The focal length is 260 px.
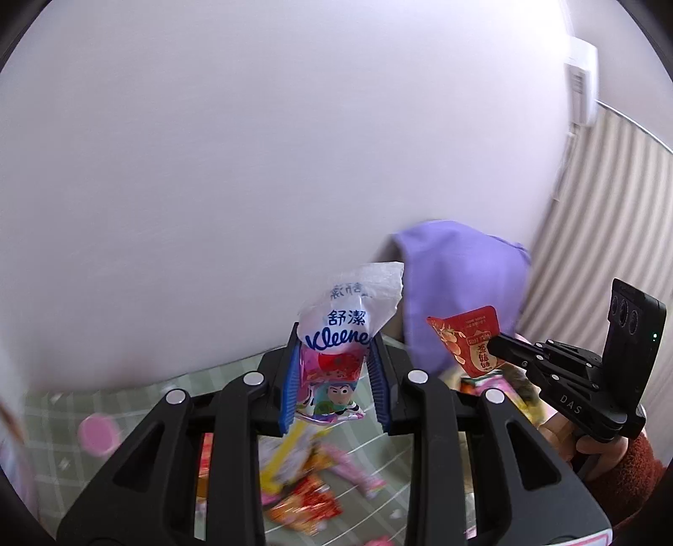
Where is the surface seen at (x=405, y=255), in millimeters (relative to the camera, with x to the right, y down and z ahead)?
(111, -21, 382)

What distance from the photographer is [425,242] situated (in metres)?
0.394

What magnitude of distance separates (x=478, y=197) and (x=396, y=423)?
60.3 cm

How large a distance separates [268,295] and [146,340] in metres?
0.166

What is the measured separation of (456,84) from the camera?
0.971ft

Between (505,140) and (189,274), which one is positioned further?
(505,140)

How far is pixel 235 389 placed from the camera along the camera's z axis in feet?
0.237

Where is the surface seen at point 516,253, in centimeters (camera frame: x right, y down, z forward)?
(79.2, -7.1, 91.0)

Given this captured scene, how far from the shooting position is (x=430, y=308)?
424 mm

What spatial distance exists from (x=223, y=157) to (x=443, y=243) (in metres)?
0.363

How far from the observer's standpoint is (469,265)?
436mm

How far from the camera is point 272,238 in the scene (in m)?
0.277

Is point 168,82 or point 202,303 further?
point 202,303

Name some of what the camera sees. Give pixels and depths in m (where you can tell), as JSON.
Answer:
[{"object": "green checked cloth", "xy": [54, 411]}, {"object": "Kleenex tissue pack wrapper", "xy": [340, 332], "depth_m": 0.102}]

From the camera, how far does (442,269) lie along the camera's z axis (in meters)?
0.418

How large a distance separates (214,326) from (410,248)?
0.985 ft

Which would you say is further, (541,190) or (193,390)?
(541,190)

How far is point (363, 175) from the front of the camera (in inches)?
11.87
